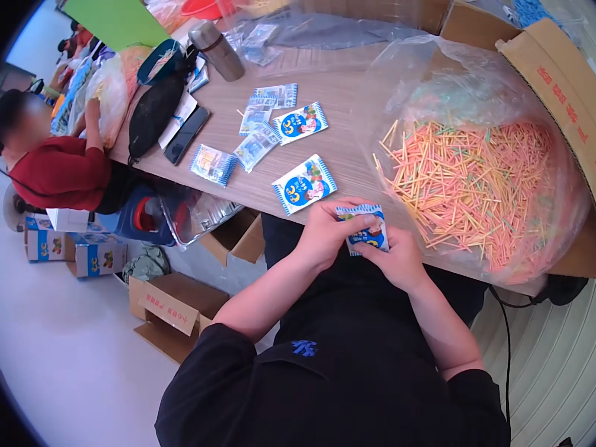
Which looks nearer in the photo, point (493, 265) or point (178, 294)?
point (493, 265)

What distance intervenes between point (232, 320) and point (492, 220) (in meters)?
0.52

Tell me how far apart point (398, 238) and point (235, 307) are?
28.0cm

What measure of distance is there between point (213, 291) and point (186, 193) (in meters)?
0.49

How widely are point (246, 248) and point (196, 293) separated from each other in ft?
1.33

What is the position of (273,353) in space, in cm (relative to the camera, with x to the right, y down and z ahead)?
(-3.5, 17.0, 26.6)

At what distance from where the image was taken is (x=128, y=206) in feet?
2.55

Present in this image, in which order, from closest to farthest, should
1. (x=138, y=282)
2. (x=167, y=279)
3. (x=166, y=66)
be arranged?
(x=166, y=66) < (x=138, y=282) < (x=167, y=279)

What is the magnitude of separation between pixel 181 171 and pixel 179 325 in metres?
0.69

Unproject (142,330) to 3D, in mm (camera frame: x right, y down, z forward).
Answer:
(-827, 550, 896)

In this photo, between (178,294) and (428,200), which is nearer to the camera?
(428,200)

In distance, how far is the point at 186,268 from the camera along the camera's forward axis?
1.23 metres

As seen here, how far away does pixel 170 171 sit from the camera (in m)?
0.53

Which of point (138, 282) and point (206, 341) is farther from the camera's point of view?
point (138, 282)

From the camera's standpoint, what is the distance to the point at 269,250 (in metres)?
0.54

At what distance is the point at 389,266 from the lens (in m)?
0.32

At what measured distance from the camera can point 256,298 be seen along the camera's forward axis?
336 millimetres

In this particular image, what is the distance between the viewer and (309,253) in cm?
31.7

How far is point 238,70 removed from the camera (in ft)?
1.50

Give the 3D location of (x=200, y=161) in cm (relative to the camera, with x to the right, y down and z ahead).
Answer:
(-22.1, -13.8, 47.2)

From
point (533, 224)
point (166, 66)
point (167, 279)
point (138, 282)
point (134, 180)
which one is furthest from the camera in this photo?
point (167, 279)

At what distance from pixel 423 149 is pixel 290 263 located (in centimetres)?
31.2

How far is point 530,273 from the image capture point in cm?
29.6
